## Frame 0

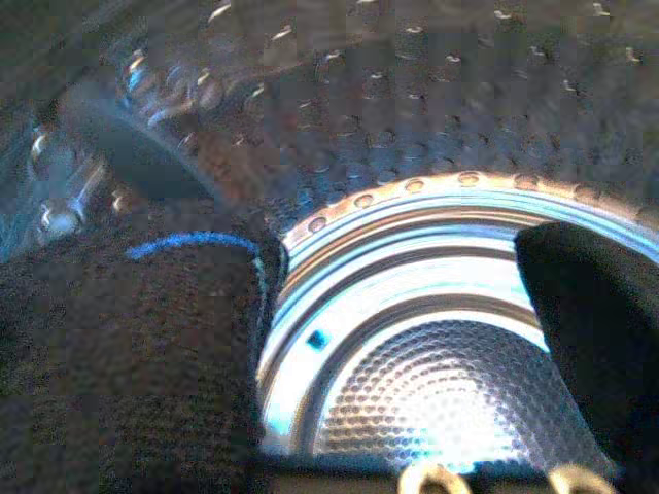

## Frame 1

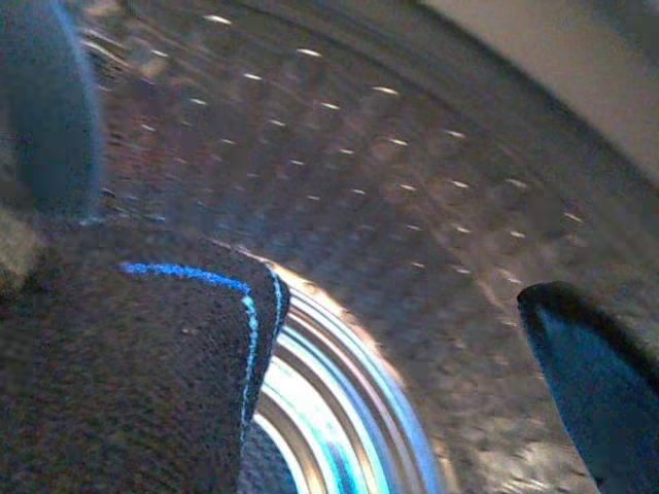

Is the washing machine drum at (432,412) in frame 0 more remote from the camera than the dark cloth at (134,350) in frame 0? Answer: yes
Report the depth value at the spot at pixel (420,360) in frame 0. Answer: The distance between the camera and the spot at pixel (420,360) in frame 0 comes out to 460 mm.
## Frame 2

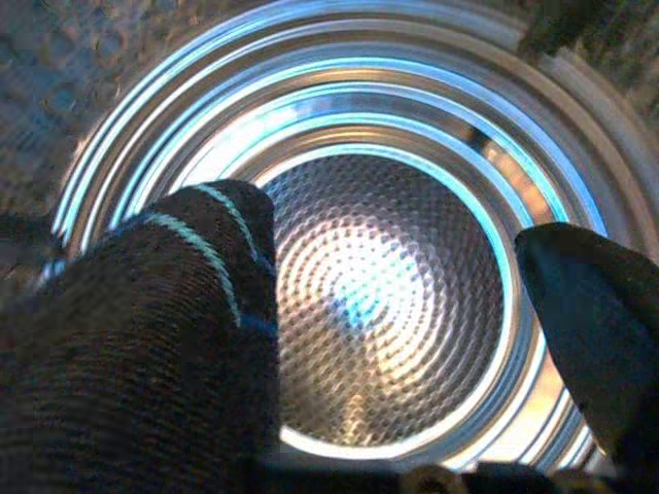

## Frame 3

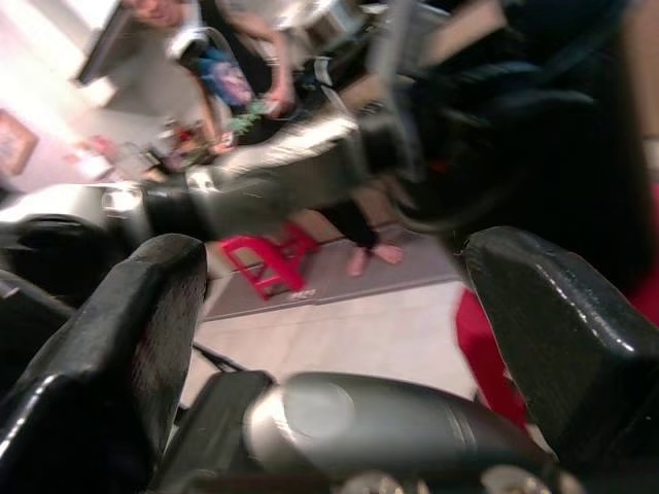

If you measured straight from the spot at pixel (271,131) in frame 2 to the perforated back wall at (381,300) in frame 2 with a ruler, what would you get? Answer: Taking depth into account, the spot at pixel (271,131) in frame 2 and the perforated back wall at (381,300) in frame 2 are 213 mm apart.
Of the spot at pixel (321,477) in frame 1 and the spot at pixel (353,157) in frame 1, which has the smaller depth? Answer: Between the spot at pixel (321,477) in frame 1 and the spot at pixel (353,157) in frame 1, the lens is nearest to the spot at pixel (353,157) in frame 1.
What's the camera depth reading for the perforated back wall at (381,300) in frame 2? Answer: The perforated back wall at (381,300) in frame 2 appears at a camera distance of 420 mm.
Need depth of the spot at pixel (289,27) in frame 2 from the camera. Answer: The spot at pixel (289,27) in frame 2 appears at a camera distance of 419 mm.
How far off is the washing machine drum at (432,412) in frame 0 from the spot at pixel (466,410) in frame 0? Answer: A straight line from the spot at pixel (466,410) in frame 0 to the washing machine drum at (432,412) in frame 0 would be 35 mm long.
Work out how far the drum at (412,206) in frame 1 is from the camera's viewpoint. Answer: The drum at (412,206) in frame 1 appears at a camera distance of 312 mm.
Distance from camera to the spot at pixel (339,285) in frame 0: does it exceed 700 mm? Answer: no
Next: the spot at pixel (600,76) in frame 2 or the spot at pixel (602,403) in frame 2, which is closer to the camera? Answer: Depth-wise, of the spot at pixel (600,76) in frame 2 and the spot at pixel (602,403) in frame 2, the nearer is the spot at pixel (602,403) in frame 2.
